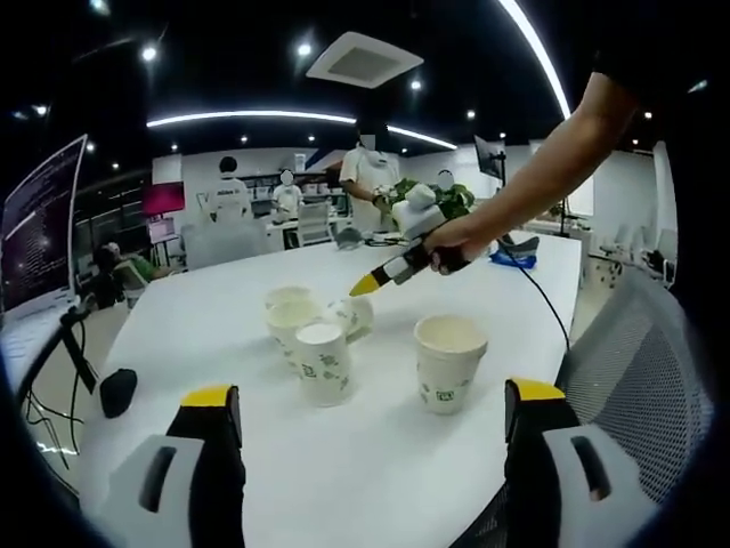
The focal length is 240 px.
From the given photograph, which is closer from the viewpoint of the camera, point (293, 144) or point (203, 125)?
point (203, 125)

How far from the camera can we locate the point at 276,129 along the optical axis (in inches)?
167.33

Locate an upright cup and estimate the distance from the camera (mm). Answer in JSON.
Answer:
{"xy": [322, 361], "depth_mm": 231}

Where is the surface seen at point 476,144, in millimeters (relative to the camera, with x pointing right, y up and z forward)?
(943, 1149, 1780)

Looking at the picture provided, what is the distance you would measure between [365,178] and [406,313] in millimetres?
1361

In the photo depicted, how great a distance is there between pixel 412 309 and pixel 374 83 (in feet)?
10.13

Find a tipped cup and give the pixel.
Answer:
(353, 315)

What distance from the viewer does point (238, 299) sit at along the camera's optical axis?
565 mm

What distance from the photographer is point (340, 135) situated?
522.5cm

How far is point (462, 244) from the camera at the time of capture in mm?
346

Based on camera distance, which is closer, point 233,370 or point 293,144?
point 233,370

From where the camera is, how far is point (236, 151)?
423.0 cm

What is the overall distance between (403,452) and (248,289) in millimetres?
610

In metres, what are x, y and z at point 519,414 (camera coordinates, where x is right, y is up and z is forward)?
(0.057, -0.054, 0.067)

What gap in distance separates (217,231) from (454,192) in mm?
1076

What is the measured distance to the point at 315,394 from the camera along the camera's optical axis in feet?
0.80

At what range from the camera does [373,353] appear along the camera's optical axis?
0.35 meters

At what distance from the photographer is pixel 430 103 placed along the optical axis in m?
3.51

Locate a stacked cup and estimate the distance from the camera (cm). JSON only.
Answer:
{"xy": [449, 363], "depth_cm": 18.9}

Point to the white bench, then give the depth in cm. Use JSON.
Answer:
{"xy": [376, 480], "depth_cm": 15.2}
